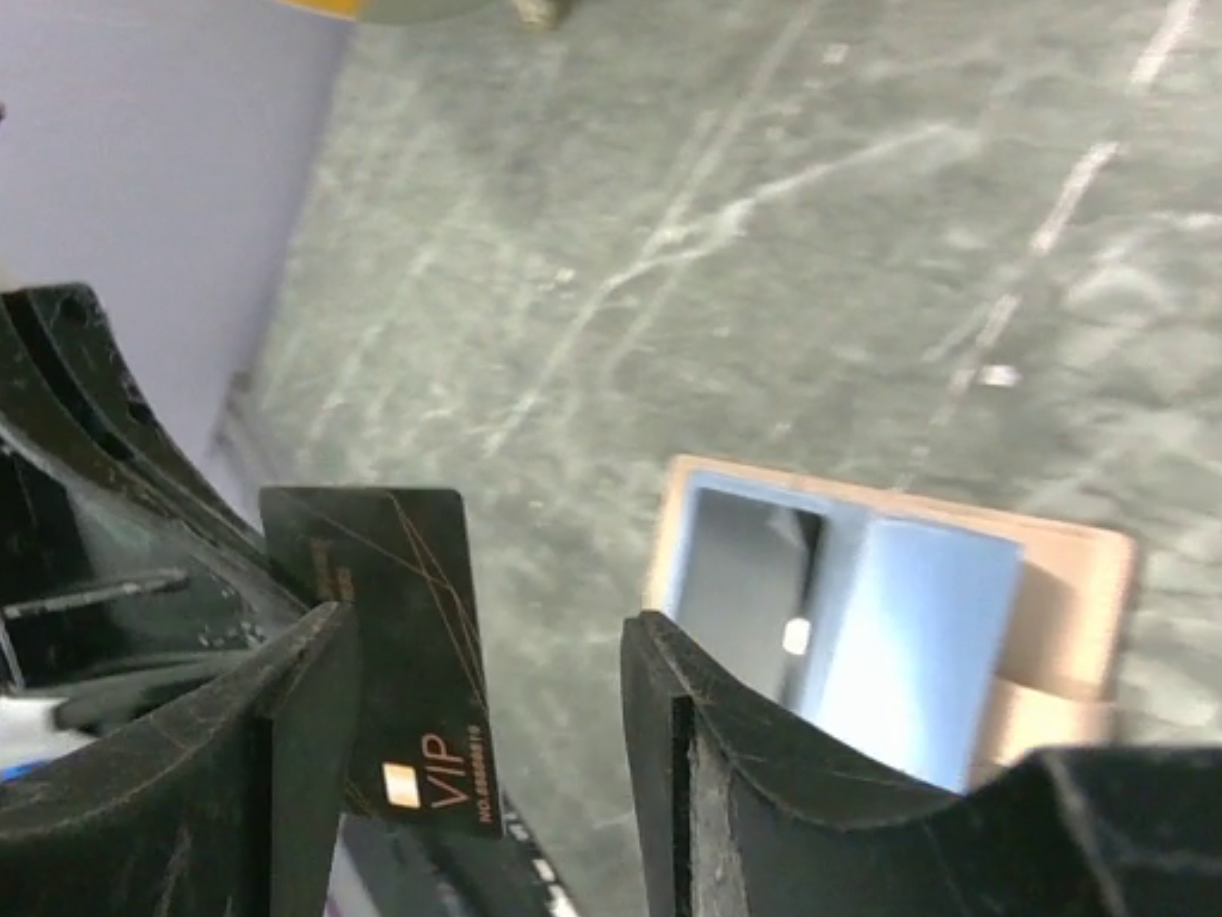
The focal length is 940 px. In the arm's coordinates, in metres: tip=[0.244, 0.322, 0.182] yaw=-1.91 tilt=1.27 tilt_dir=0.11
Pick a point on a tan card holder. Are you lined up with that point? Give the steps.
Tan card holder: pixel (1051, 698)
Where the gripper would land if lowered straight down: (994, 637)
Offset right in the picture ≈ 0.009 m
Offset up in the picture ≈ -0.015 m
Picture right, in the arm's axes = (cos(yaw), sin(yaw)) = (cos(-1.91), sin(-1.91)) = (-0.333, -0.943)
Picture up, in the arm's axes = (-sin(yaw), cos(yaw)) = (0.943, -0.333)
Move = offset right × picture right + offset up × picture up = 0.009 × (-0.333, -0.943) + (-0.015) × (0.943, -0.333) = (-0.017, -0.003) m
New position = tip + move = (0.244, 0.322) + (-0.017, -0.003) = (0.227, 0.319) m
Length of the move = √((-0.017)² + (-0.003)²) = 0.017 m
Lined up (within 0.02 m)? 0.017 < 0.02, so yes
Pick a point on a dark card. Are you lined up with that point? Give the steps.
Dark card: pixel (383, 552)
Where the gripper would land if lowered straight down: (994, 637)
Offset right in the picture ≈ -0.060 m
Offset up in the picture ≈ 0.016 m
Picture right, in the arm's axes = (cos(yaw), sin(yaw)) = (cos(-1.91), sin(-1.91)) = (-0.333, -0.943)
Picture up, in the arm's axes = (-sin(yaw), cos(yaw)) = (0.943, -0.333)
Move = offset right × picture right + offset up × picture up = -0.060 × (-0.333, -0.943) + 0.016 × (0.943, -0.333) = (0.035, 0.051) m
New position = tip + move = (0.244, 0.322) + (0.035, 0.051) = (0.279, 0.373) m
Length of the move = √(0.035² + 0.051²) = 0.062 m
Lined up (within 0.02 m)? 0.062 ≥ 0.02, so no
